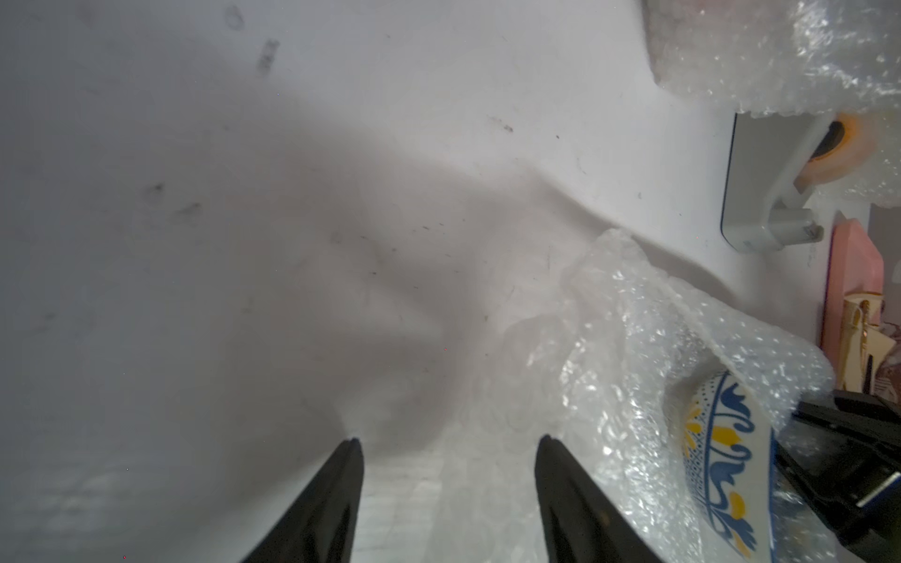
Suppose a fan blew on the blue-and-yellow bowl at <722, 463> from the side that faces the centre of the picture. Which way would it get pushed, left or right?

Right

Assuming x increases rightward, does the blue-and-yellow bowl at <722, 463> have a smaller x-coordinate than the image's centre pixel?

No

